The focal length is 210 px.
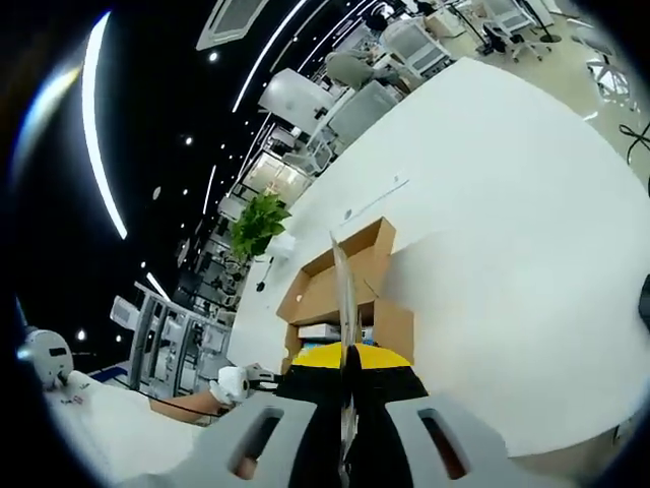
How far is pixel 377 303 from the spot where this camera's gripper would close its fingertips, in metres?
0.168

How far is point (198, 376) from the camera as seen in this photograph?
1.694m

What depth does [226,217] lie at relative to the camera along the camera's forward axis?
17.800 ft

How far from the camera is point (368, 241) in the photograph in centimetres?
43.4

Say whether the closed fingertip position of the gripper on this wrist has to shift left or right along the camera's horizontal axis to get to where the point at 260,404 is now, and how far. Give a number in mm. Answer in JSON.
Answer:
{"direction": "left", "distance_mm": 37}

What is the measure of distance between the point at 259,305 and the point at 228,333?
1.402m

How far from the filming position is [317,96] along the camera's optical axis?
4187 mm

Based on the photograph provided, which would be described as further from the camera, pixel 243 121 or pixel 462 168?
pixel 243 121

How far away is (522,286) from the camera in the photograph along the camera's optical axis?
0.657 ft

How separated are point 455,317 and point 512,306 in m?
0.089

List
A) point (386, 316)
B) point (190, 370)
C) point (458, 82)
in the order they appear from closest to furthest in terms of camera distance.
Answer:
point (386, 316)
point (458, 82)
point (190, 370)

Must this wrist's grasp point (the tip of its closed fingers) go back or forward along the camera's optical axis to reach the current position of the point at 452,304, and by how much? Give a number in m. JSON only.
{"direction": "forward", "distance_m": 0.156}

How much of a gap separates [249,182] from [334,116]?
4.879m

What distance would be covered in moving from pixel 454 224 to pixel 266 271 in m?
1.229

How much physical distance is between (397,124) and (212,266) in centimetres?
623.1

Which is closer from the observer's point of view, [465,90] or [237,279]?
[465,90]

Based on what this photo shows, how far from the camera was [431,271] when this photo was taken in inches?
13.62

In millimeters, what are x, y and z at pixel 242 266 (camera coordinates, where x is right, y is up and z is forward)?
(-2929, -523, 5780)

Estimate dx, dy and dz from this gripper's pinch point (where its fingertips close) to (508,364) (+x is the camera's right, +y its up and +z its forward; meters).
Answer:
(0.189, -0.084, 0.043)

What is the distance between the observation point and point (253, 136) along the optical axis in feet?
16.508

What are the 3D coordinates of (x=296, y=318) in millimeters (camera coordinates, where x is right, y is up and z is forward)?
(-108, -163, 476)

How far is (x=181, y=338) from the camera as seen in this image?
170.7 cm

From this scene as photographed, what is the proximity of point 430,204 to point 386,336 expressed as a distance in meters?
0.284

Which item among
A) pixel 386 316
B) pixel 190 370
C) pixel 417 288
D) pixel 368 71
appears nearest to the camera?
pixel 386 316

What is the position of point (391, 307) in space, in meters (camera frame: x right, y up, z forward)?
(0.073, -0.087, 0.304)

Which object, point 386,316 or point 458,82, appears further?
point 458,82

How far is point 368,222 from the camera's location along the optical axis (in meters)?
0.589
